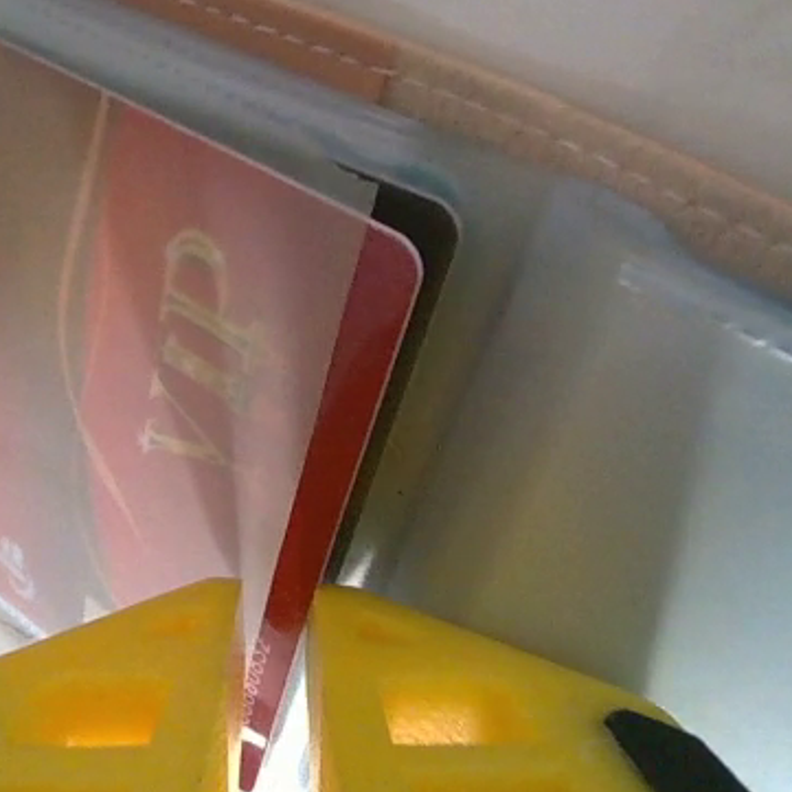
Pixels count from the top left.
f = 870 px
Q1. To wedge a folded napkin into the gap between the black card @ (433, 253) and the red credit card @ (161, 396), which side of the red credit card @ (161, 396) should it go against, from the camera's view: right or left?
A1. right

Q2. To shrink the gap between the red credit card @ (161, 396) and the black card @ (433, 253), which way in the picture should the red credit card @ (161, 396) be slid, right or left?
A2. right

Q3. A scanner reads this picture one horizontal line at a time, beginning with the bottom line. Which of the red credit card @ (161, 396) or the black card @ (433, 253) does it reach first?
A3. the red credit card

